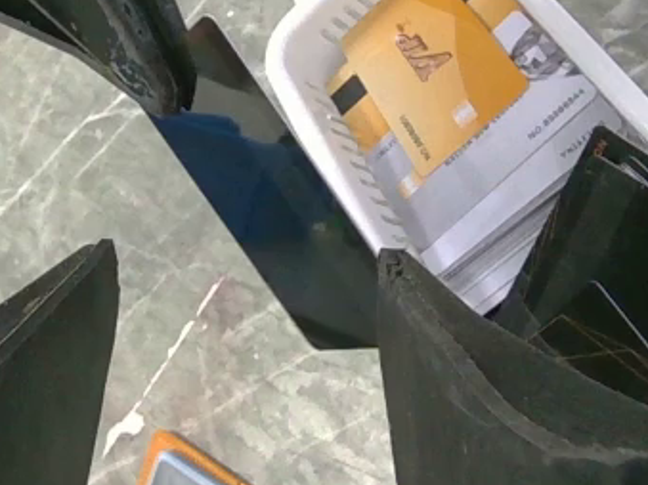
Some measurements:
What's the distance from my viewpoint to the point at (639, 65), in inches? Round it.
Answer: 12 inches
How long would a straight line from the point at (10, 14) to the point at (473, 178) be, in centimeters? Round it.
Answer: 18 centimeters
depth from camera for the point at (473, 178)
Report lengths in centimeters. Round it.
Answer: 31 centimeters
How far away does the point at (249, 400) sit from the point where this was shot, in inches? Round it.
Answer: 15 inches
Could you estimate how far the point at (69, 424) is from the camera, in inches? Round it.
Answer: 5 inches
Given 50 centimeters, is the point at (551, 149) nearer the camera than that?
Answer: yes
